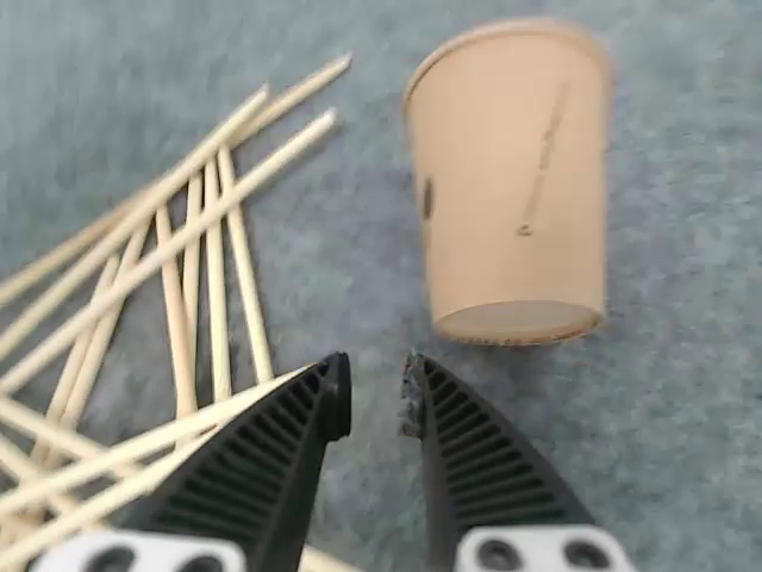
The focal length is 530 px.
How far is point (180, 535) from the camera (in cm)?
7.8
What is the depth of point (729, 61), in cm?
25.0
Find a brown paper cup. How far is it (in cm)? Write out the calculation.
Pixel: (506, 106)
Edge pixels: (416, 182), (604, 182)
Span in the image = 604 − 416 = 188 px
Real span ≈ 6.0 cm
Depth = focal length × real span / span in the image = 530 × 6.0 / 188 = 16.9 cm
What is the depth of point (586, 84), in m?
0.172
